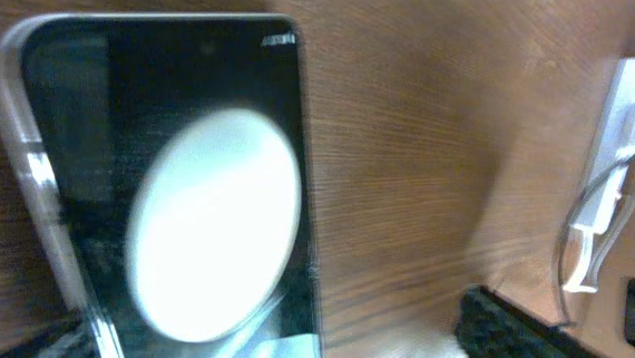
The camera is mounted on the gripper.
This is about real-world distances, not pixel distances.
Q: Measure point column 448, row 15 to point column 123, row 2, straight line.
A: approx 5.4 inches
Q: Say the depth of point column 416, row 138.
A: 6.6 inches.
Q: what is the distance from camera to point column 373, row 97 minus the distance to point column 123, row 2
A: It's 2.5 inches farther away.
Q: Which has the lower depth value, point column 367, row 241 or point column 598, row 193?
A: Point column 367, row 241 sits closer.
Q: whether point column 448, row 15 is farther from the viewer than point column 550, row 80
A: Nope
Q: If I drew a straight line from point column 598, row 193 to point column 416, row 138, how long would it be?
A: Roughly 15.3 inches in a straight line.
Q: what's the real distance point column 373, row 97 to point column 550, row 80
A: Approximately 8.2 inches.
